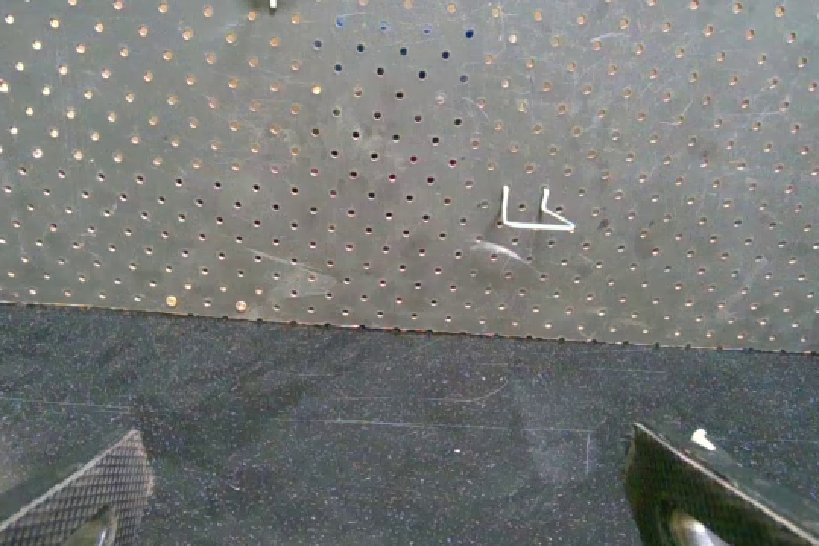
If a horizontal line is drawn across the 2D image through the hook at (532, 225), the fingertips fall below it.
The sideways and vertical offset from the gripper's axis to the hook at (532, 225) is 3.7 inches right and 1.9 inches down.
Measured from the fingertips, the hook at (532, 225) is 10.9 inches away.
